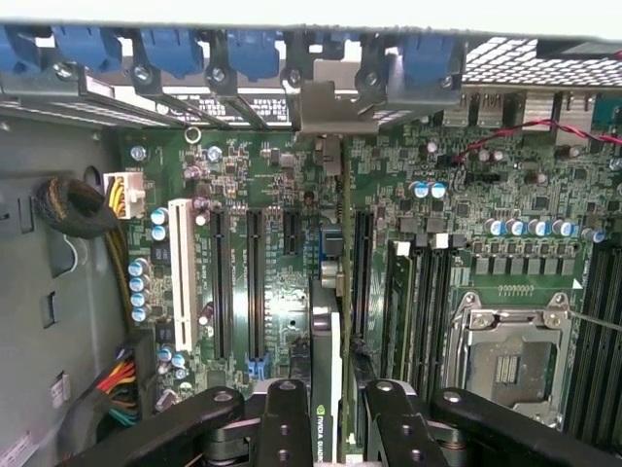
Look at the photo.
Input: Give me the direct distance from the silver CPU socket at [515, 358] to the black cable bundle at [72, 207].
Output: About 25.7 centimetres
